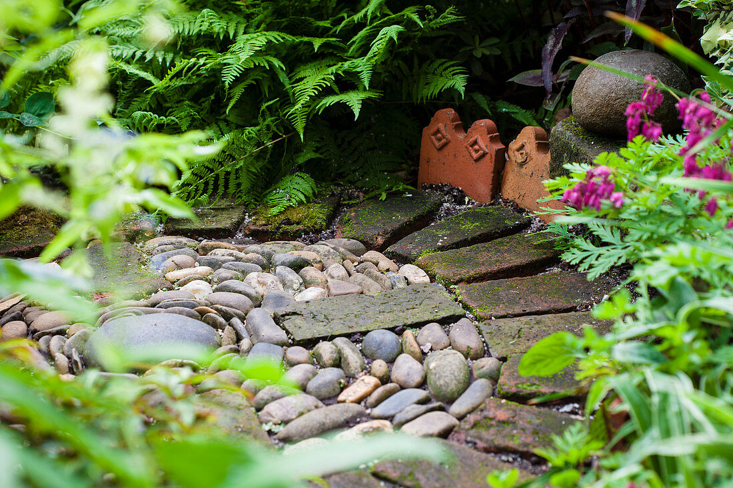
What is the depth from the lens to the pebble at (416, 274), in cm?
243.8
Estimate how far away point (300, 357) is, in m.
2.229
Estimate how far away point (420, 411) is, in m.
2.151
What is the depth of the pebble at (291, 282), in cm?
239.7
